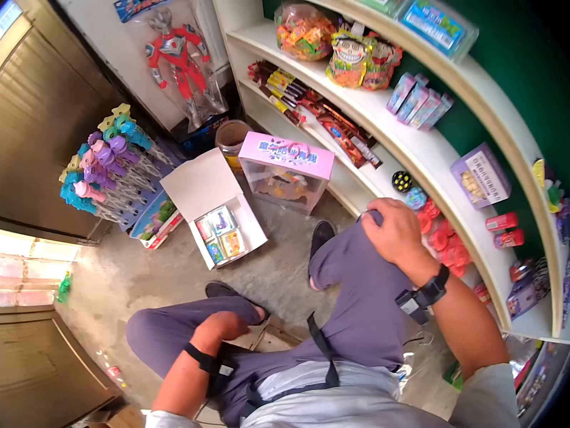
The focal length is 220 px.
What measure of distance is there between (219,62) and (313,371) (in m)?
0.948

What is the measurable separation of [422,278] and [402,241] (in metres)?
0.069

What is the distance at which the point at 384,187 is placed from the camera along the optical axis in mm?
586

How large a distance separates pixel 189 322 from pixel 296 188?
0.550 metres

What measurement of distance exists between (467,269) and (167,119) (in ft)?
3.894

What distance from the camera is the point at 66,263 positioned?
829 millimetres

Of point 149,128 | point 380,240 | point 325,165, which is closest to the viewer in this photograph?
point 380,240

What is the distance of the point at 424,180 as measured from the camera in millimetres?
382

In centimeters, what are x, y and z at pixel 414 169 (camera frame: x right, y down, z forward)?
(26.6, -9.1, 39.0)

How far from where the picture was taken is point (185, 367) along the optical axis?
12.27 inches

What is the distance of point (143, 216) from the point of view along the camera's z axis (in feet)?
2.345

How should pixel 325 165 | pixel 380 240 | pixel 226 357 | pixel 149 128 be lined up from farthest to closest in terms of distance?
pixel 149 128 > pixel 325 165 > pixel 226 357 > pixel 380 240

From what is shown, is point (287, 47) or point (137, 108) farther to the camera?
point (137, 108)

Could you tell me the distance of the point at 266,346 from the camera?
0.512m

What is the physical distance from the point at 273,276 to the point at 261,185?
35.8 cm

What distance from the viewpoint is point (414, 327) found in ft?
2.626

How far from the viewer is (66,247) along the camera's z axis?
861mm

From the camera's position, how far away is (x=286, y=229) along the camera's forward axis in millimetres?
886

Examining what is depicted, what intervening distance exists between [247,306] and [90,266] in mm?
952

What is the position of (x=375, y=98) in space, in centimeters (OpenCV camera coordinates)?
(20.5, -25.4, 41.1)

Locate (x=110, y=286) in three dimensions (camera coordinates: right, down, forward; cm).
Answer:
(-88.2, 36.8, 81.6)

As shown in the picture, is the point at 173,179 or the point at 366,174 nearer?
the point at 366,174
